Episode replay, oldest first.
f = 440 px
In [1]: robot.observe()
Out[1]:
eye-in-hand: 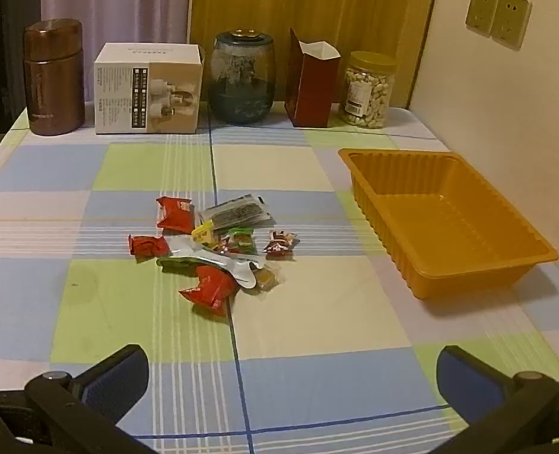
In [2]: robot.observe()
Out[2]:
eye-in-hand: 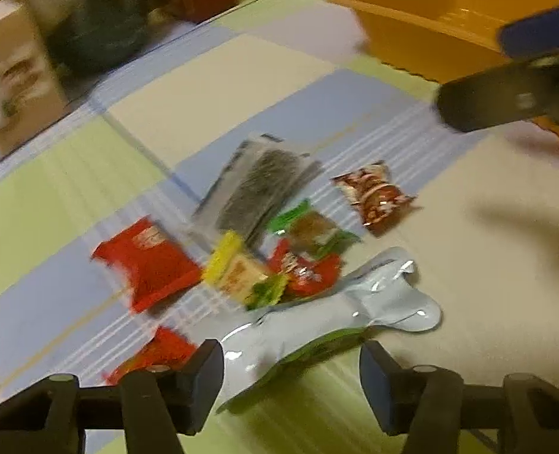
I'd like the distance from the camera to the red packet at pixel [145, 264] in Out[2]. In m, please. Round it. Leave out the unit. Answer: 0.24
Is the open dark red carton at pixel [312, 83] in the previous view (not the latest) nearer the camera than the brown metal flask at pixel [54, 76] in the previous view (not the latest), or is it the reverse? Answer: brown metal flask
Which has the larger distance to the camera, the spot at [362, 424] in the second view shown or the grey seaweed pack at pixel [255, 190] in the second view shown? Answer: grey seaweed pack at pixel [255, 190] in the second view shown
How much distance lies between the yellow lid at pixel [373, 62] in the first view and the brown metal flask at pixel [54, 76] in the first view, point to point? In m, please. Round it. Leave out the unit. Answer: 0.58
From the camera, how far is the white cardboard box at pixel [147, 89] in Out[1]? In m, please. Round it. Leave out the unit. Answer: 0.69
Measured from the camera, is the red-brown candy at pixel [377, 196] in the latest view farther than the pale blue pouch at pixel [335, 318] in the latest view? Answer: Yep
